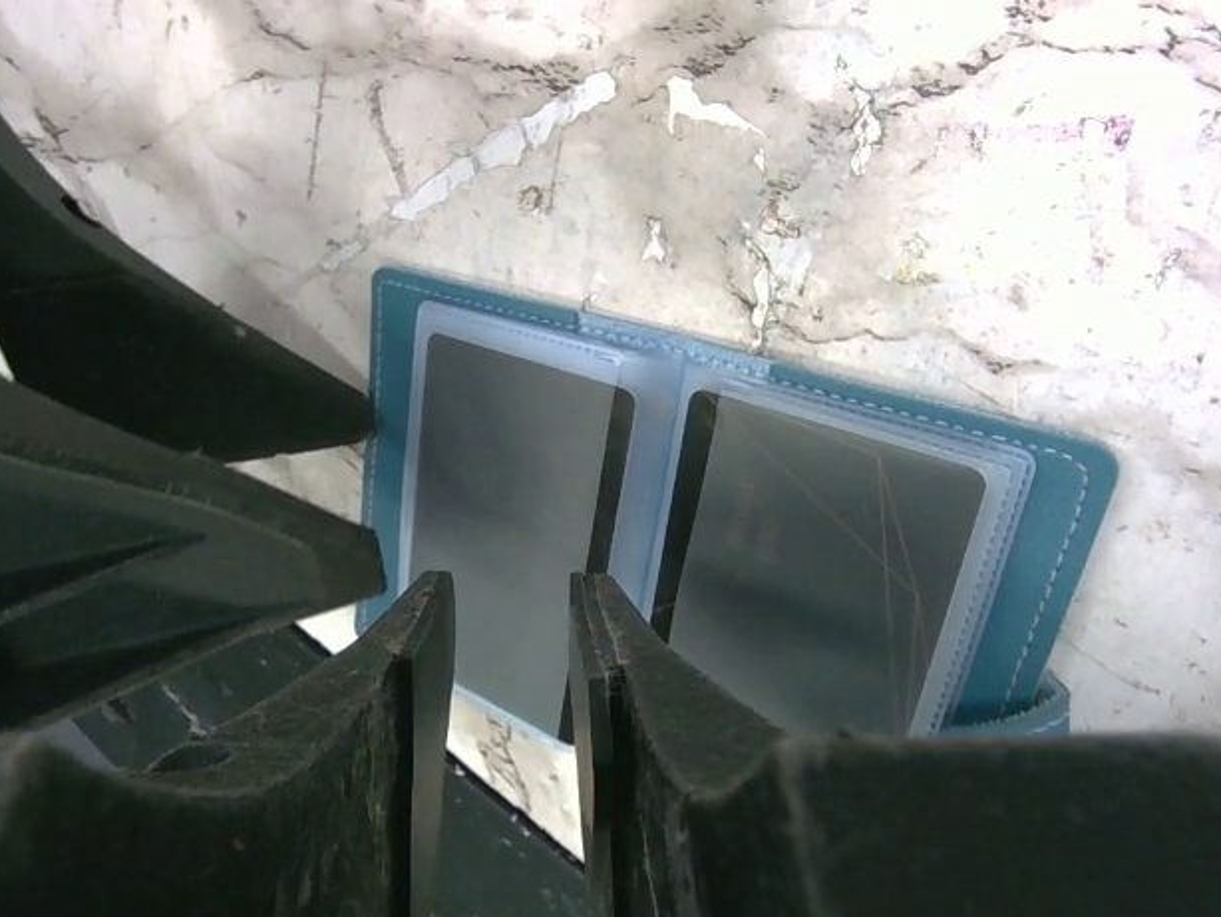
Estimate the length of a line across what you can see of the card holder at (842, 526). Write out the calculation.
True size ≈ 15.7 cm
Opposite edges: (366, 475), (1055, 635)
Size in the image = sqrt((1055 - 366)^2 + (635 - 475)^2) = 707 px
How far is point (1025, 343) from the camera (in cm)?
14.0
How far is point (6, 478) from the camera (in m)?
0.134
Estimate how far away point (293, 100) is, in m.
0.211
